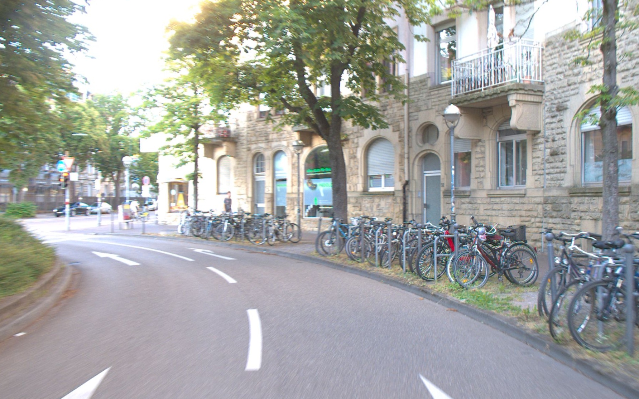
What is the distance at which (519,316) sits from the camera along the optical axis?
7.47 m

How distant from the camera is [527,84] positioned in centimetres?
1547

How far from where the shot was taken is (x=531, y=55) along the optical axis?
51.0 feet

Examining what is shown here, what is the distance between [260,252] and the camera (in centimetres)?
1919

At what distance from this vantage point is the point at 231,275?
12.4m

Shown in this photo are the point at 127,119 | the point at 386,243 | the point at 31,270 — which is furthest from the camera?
the point at 127,119

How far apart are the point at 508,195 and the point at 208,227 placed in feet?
39.9

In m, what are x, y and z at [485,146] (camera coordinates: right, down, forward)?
(5.12, -1.55, 17.73)

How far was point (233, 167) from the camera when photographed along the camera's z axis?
3047 centimetres

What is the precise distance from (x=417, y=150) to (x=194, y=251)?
8459 millimetres

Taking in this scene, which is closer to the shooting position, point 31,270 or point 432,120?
point 31,270

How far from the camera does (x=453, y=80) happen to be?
701 inches

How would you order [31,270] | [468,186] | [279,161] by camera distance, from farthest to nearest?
[279,161]
[468,186]
[31,270]

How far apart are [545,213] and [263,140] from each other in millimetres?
16417

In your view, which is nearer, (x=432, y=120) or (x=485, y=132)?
(x=485, y=132)

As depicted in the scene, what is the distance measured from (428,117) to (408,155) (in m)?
1.58

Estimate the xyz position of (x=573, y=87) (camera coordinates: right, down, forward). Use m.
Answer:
(6.30, -2.65, 14.25)

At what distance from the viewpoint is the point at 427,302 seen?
30.7 ft

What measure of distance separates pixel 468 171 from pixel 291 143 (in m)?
10.3

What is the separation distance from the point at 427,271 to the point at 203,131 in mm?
21948

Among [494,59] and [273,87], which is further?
[273,87]

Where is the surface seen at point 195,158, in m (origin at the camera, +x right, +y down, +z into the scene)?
(-5.84, -1.85, 27.22)

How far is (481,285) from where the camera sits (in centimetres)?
981
